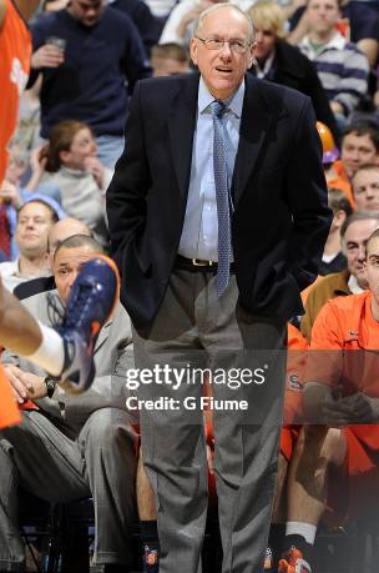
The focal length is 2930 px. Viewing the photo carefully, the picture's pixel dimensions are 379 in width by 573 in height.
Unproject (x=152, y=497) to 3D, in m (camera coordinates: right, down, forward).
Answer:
(-0.14, 0.81, 11.19)

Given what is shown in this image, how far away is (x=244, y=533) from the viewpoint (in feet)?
34.1

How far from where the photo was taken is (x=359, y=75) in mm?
19855

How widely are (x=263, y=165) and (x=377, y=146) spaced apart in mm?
6566

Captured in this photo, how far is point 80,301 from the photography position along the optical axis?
834 cm

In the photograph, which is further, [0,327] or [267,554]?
[267,554]

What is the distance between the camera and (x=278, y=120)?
35.3 ft

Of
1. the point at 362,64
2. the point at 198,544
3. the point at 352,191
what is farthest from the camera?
the point at 362,64

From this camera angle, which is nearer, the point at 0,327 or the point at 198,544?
the point at 0,327

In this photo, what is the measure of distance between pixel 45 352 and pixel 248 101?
119 inches

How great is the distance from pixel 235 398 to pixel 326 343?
4.33ft

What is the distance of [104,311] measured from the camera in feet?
27.4

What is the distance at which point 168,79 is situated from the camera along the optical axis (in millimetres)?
11001

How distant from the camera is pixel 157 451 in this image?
10615 millimetres

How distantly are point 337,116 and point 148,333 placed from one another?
351 inches

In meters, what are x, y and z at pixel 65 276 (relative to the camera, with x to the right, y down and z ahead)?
(-0.52, -0.04, 12.36)

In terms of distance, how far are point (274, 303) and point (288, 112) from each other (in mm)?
800

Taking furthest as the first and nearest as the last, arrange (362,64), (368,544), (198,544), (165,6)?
(165,6), (362,64), (368,544), (198,544)

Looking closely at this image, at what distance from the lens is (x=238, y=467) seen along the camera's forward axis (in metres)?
10.5

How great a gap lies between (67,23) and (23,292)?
6919 millimetres

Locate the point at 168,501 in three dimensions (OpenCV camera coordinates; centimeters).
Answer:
(-7, 77, 1053)

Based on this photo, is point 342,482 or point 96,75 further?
point 96,75

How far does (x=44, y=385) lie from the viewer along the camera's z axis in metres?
11.9
